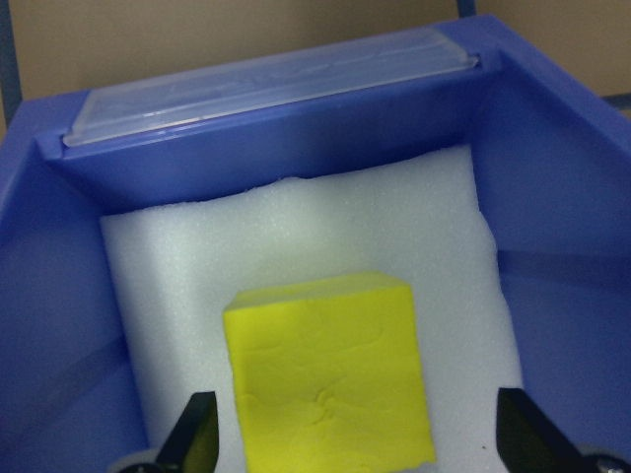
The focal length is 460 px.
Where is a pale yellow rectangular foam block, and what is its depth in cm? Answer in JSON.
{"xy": [325, 359], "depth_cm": 14.4}
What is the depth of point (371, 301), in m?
0.145
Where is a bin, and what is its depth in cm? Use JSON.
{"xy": [550, 147], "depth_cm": 15.8}
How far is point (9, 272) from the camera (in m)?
0.134
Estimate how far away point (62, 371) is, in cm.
14.9
